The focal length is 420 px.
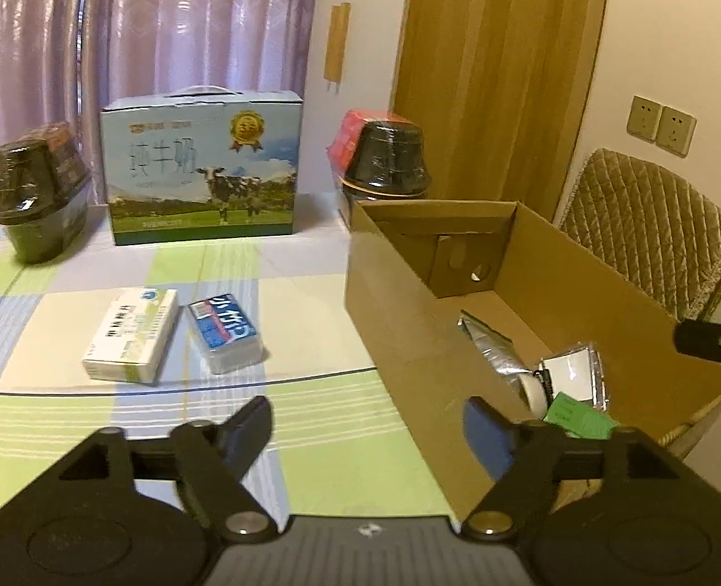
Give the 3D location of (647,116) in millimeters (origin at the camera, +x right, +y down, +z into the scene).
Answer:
(597, -375, 659)

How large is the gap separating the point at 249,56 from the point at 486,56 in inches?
34.39

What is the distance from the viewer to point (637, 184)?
2.212 ft

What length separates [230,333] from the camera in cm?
36.2

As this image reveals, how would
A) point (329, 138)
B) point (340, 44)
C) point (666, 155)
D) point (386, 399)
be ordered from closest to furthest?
point (386, 399)
point (666, 155)
point (340, 44)
point (329, 138)

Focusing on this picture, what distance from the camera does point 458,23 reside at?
2.084ft

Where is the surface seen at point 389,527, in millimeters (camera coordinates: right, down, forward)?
(4, 37, 59)

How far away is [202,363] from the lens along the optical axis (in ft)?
1.20

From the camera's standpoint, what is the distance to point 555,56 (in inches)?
28.42

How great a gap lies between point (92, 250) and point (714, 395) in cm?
73.4

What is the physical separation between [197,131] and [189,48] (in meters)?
0.98

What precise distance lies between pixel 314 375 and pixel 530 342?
0.25 m

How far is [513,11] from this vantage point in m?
0.64

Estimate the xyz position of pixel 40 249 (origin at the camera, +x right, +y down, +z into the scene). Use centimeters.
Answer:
(-44.4, -6.3, 45.0)

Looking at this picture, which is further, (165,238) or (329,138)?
(329,138)

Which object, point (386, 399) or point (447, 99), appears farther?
point (447, 99)

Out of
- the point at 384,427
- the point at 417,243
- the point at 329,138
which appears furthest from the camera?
the point at 329,138

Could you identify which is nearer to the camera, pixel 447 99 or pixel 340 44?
pixel 447 99

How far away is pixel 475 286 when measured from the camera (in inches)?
20.13

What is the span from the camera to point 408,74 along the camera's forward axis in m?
0.67

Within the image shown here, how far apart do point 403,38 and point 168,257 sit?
53.1 centimetres

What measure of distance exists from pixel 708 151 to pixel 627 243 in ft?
0.86

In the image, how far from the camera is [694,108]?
548 mm
